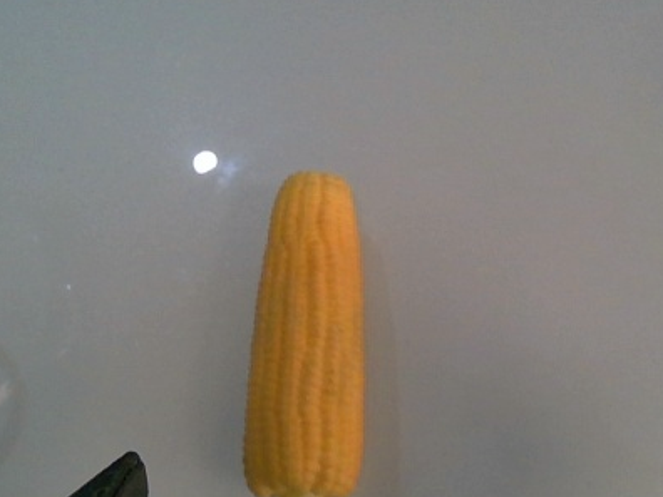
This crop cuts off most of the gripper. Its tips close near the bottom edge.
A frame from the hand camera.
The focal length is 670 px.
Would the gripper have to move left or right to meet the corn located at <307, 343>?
Left!

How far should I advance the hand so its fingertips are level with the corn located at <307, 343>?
About 0.156m, forward only.

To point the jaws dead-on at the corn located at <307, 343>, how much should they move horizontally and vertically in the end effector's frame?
Move the gripper 0.032m to the left and 0.070m down.

